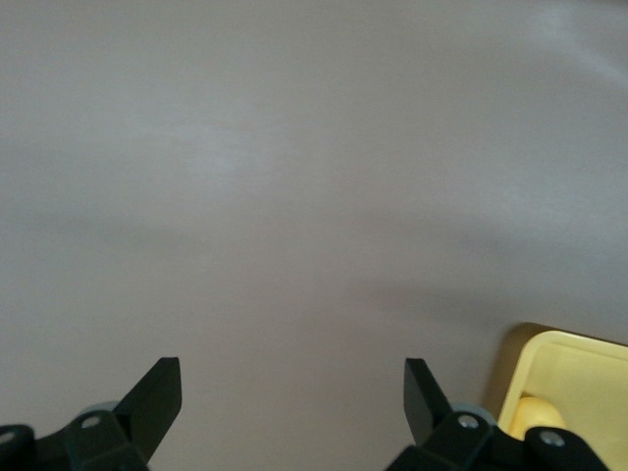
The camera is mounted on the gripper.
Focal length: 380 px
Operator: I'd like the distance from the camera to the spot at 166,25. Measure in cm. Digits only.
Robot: 46.7
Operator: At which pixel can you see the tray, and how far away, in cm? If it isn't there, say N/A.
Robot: 579,378, 49.3 centimeters
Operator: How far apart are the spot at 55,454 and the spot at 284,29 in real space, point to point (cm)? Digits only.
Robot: 47.4
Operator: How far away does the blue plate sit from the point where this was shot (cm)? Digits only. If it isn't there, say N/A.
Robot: N/A
